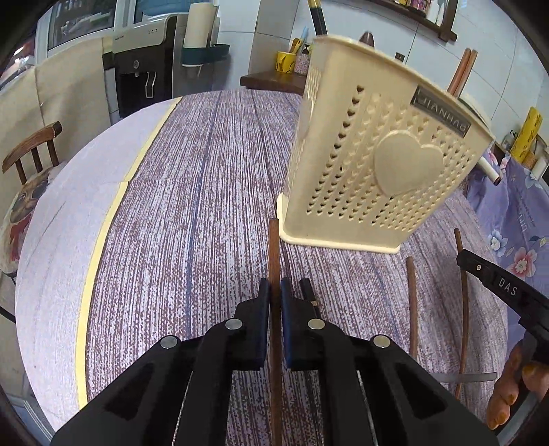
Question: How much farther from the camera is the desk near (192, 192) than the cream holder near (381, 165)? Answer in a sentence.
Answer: The depth offset of the desk near (192, 192) relative to the cream holder near (381, 165) is 0.083 m.

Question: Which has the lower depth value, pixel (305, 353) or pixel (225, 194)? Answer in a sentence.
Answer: Of pixel (225, 194) and pixel (305, 353), the one nearer the lens is pixel (305, 353).

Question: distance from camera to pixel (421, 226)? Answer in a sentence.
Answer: From the viewpoint of this photo, pixel (421, 226) is 0.229 m away.

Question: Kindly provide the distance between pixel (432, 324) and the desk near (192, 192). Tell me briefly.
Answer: Straight-line distance, pixel (432, 324) to the desk near (192, 192): 0.270 m.

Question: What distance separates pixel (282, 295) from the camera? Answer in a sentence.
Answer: Pixel (282, 295) sits 0.100 m from the camera.

